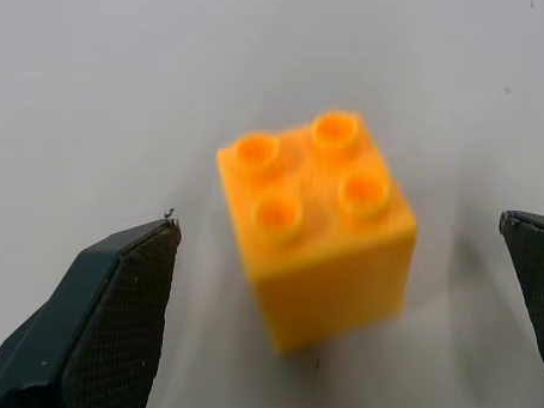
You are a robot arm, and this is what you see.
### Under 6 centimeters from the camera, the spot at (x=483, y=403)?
No.

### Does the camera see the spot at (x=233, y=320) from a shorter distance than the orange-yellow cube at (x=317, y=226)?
No.

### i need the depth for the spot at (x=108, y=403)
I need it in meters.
About 0.066 meters.

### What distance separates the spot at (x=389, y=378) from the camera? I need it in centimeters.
About 10.3 centimeters.

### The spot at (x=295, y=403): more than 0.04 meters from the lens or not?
Yes.

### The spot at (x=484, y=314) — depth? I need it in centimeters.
About 10.8 centimeters.

